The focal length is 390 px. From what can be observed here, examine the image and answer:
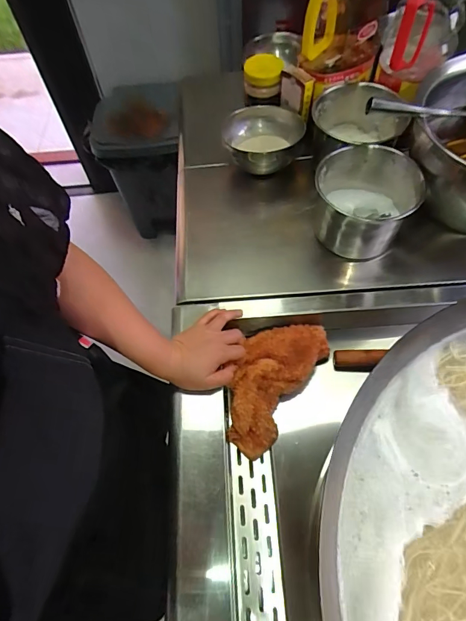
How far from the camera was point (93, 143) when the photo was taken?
121.7 centimetres

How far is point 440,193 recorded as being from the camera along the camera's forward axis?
595 mm

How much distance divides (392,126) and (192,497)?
65.6cm

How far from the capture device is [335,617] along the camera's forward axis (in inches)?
11.43

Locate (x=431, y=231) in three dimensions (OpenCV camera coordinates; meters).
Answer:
(0.345, -0.136, 0.691)

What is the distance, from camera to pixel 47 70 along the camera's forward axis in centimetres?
134.5

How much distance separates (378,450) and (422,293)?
318mm

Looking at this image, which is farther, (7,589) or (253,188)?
(253,188)

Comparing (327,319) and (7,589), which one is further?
(327,319)

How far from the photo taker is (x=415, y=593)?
0.976ft

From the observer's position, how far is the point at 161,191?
4.524 ft

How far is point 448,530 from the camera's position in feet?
1.042

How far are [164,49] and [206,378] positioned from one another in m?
1.061

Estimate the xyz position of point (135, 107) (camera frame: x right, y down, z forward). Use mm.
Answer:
(-309, -642, 1278)

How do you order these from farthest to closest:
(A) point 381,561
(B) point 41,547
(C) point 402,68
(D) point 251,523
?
1. (C) point 402,68
2. (D) point 251,523
3. (A) point 381,561
4. (B) point 41,547

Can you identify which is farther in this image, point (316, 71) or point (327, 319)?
point (316, 71)

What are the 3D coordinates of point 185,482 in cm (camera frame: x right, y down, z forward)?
(-5.8, 20.9, 47.2)

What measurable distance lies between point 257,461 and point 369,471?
0.742 feet

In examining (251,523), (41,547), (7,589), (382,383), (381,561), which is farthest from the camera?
(251,523)

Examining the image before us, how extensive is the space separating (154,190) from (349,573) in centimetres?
130.7

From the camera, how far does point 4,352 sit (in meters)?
0.237

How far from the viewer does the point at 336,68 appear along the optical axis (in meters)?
0.663

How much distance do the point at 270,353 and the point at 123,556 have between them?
385 mm
